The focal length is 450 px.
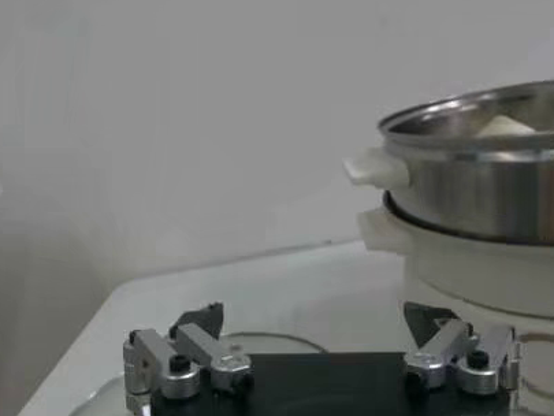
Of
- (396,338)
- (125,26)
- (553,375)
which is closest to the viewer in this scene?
(553,375)

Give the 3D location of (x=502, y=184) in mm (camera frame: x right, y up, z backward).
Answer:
(146, 15, -284)

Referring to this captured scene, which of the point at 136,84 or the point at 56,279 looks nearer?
the point at 136,84

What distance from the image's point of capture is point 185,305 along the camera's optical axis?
62.8 centimetres

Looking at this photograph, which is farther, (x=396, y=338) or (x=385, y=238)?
(x=396, y=338)

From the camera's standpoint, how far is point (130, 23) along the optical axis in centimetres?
65.0

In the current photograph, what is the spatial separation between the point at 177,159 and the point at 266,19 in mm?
248

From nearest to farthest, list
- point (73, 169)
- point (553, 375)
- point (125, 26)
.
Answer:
point (553, 375)
point (125, 26)
point (73, 169)

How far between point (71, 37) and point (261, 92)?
28.7 cm

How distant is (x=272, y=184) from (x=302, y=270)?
0.478 feet

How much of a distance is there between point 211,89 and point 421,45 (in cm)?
31.6

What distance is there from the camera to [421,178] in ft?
1.120

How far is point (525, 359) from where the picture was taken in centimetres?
31.7

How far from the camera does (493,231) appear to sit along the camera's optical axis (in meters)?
0.300

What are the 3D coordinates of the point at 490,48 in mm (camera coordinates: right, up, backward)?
(312, 233, -642)

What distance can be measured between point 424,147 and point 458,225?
6.2 centimetres

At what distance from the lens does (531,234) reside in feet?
0.930

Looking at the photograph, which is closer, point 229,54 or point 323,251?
point 229,54

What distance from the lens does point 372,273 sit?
2.020 feet

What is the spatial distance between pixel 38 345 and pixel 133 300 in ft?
0.908

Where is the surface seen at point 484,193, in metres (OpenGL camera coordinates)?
(0.140, 0.010, -0.296)

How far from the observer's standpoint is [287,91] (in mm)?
671

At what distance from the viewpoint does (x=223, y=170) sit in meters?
0.712
